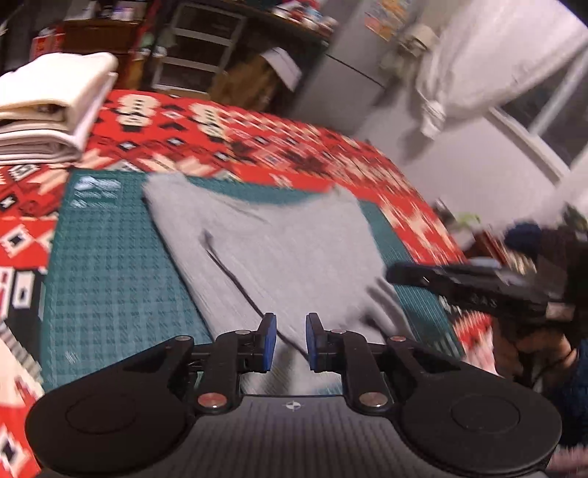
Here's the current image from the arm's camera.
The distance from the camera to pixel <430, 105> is 1264mm.
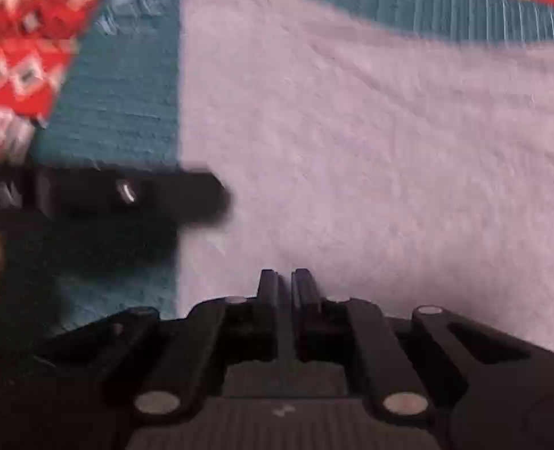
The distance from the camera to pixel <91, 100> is 242mm.
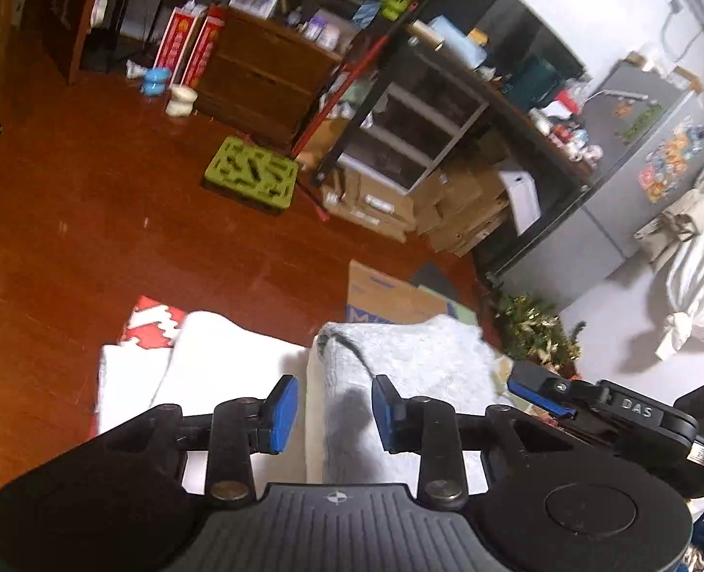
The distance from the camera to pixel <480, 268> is 1722mm.
